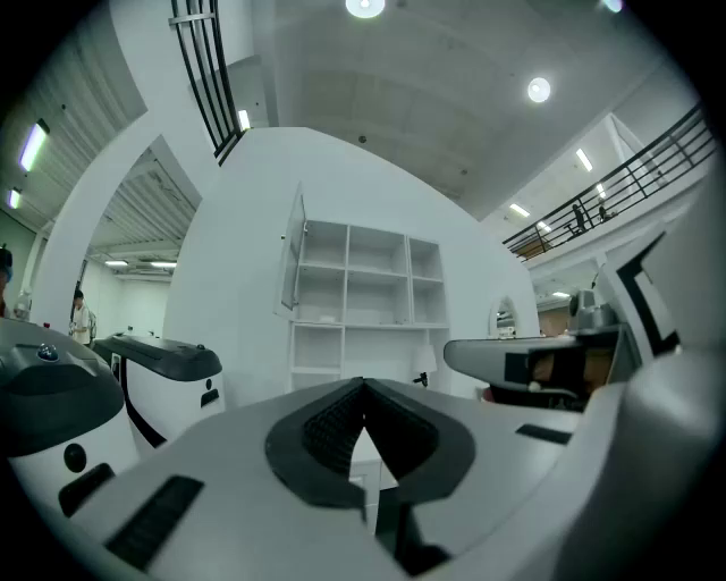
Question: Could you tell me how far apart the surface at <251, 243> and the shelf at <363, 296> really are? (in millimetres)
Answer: About 974 millimetres

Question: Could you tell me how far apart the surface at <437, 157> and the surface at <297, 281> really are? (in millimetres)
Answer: About 3643 millimetres

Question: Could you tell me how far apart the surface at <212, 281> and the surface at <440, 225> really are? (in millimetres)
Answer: About 2125 millimetres

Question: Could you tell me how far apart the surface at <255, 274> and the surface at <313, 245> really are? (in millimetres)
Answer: About 480 millimetres

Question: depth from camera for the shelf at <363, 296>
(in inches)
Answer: About 48.8 inches

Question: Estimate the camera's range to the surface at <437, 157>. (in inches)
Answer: About 106.7 inches

